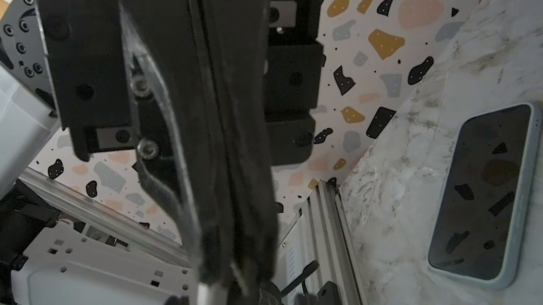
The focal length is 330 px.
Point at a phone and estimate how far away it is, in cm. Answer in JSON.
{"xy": [482, 213], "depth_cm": 27.5}
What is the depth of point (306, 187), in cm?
64.4
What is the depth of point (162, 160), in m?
0.107
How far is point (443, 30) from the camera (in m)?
0.514
